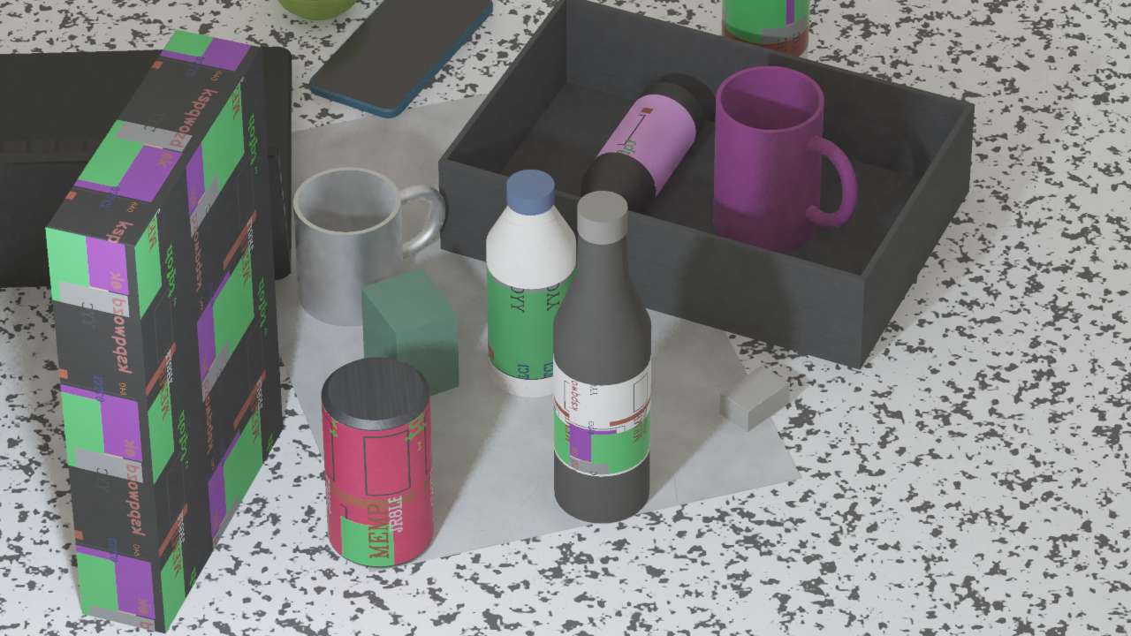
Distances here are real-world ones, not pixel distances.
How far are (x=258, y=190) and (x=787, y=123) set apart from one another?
1.451 feet

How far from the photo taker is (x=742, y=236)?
3.199 meters

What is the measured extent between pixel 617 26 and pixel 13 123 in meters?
0.418

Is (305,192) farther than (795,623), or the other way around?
(305,192)

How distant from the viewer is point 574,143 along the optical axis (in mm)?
3294

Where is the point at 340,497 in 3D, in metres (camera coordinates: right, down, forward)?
(-0.137, 0.110, 2.949)

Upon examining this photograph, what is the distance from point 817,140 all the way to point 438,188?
275 millimetres

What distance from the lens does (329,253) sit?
122.66 inches

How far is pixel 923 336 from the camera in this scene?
10.321 ft

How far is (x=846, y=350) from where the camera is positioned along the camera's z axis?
3114 millimetres

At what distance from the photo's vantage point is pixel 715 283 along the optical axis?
312.7 cm

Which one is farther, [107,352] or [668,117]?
[668,117]

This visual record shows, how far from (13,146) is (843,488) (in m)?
0.640

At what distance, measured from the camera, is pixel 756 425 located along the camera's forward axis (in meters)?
3.078

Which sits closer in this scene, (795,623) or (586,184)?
(795,623)

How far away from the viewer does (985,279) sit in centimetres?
319.0

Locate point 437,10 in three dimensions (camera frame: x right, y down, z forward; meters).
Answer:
(-0.090, -0.217, 3.400)
